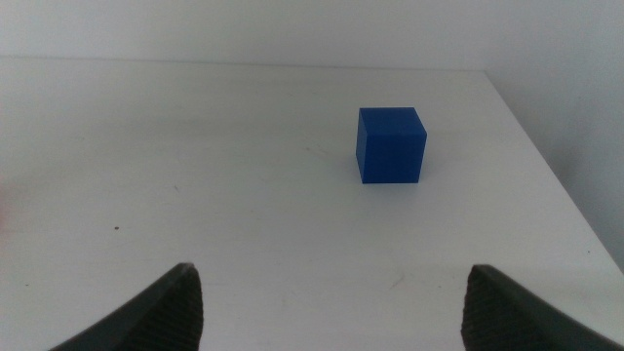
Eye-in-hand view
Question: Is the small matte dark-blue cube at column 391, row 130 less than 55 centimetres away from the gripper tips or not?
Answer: Yep.

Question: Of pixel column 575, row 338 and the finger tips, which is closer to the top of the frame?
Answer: The finger tips.

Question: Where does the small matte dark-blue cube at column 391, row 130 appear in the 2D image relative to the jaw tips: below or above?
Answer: Above.

